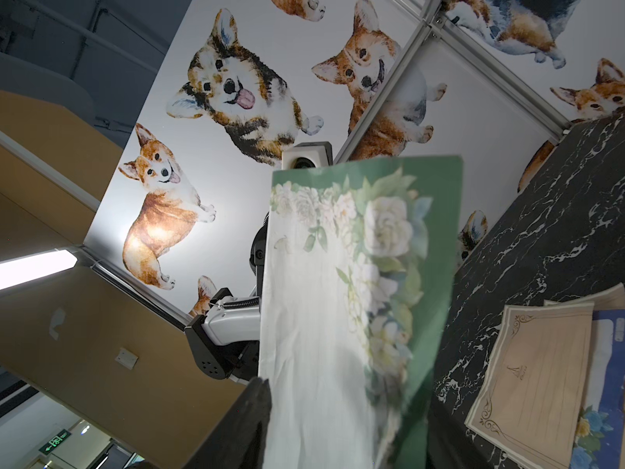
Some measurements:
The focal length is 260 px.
The tan ruled sheet located at (522, 416) lies roughly 368 millimetres from the fingertips.
